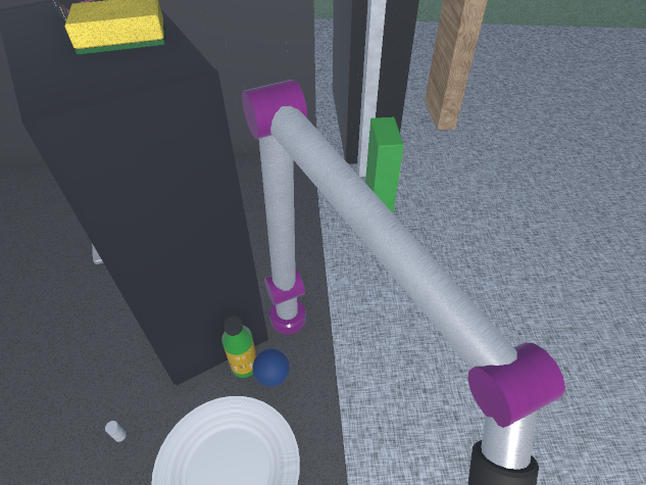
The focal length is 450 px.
<question>Determine the distance from the ball at (270, 368) to the sponge at (115, 25). [centimetres] Just the number.</question>
<answer>56</answer>
<question>How far from the camera would you say the spot at (342, 376) is? [centimetres] Just the number.</question>
<answer>156</answer>
<question>Compare the ball at (270, 368) with the sponge at (115, 25): which one is closer to the camera?</question>
<answer>sponge</answer>
